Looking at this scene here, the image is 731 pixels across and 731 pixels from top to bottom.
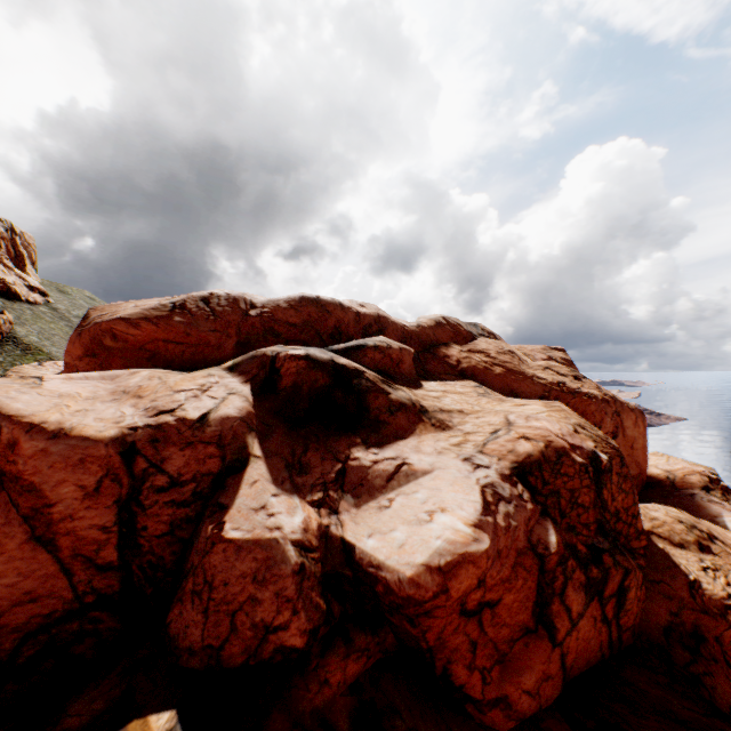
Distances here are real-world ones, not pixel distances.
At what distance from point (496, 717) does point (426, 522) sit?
5826mm

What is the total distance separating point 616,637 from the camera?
14.7 meters

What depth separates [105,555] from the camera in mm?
13164

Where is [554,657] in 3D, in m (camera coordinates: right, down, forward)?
(6.38, 9.84, 12.33)

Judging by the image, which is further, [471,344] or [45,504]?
[471,344]

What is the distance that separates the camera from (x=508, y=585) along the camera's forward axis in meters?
12.3

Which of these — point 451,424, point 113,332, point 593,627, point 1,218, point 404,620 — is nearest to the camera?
point 404,620

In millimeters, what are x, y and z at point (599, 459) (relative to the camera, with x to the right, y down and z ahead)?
(10634, 4290, 16641)

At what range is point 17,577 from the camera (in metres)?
12.3

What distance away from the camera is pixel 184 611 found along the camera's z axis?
11727mm

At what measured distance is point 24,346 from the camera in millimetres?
47406

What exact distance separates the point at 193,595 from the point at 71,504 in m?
5.48

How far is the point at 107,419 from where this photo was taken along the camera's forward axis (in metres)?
14.6

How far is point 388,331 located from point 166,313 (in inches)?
605

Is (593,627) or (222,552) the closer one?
(222,552)

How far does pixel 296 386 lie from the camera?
19.6 metres

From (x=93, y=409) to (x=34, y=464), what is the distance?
9.71ft

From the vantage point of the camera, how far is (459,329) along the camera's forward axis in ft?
108

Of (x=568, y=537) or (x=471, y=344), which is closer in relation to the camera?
(x=568, y=537)

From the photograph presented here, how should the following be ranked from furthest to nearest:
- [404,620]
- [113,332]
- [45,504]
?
[113,332] > [45,504] > [404,620]

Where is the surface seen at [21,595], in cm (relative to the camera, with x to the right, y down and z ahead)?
(-1159, 774, 1230)

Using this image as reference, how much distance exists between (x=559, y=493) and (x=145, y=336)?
23.6m

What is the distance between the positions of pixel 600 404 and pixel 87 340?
3718 cm
